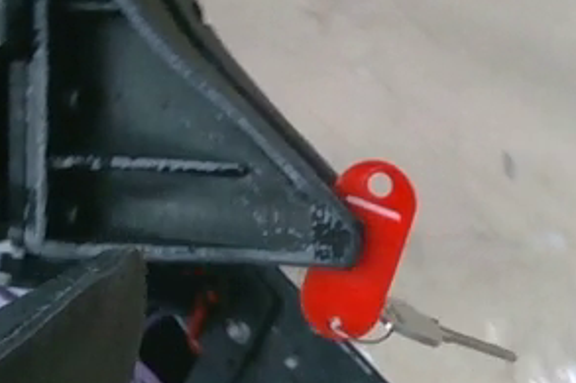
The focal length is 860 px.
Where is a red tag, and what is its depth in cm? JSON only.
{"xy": [343, 295], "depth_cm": 22.0}
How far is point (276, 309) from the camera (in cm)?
56.3
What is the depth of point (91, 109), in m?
0.219
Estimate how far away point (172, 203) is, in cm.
22.0
